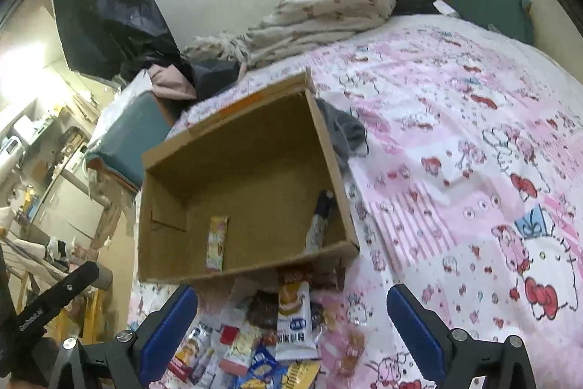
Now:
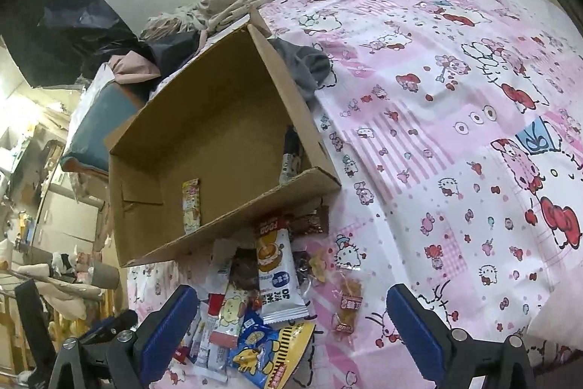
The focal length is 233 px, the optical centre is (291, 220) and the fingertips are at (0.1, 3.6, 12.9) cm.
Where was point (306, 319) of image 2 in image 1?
[312, 360]
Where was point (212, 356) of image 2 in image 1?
[217, 380]
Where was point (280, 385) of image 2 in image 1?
out of view
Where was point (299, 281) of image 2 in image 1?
[312, 327]
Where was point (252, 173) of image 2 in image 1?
[282, 225]
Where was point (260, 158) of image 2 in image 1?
[291, 213]
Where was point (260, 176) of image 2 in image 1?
[289, 230]
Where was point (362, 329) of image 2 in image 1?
[360, 373]
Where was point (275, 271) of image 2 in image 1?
[294, 317]
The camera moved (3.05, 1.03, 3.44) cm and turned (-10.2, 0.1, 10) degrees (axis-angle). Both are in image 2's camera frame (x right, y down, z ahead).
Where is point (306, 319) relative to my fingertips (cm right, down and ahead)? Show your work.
In image 1: (312, 360)
Lens distortion: too large to triangulate
Depth: about 20.6 cm
Right of the camera: about 1.4 cm
Down from the camera: about 9.4 cm
Offset = (right, down, depth) - fingertips = (1.4, 9.4, 20.6) - (0.1, 3.6, 12.9) = (1.3, 5.8, 7.7) cm
Is that point where the fingertips would close? no
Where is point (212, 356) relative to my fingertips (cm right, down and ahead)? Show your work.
In image 1: (217, 380)
Lens distortion: too large to triangulate
Depth: about 22.0 cm
Right of the camera: about -8.9 cm
Down from the camera: about 15.3 cm
Offset = (right, down, depth) - fingertips = (-8.9, 15.3, 22.0) - (0.1, 3.6, 12.9) = (-9.0, 11.7, 9.1) cm
Is that point where the fingertips would close? no
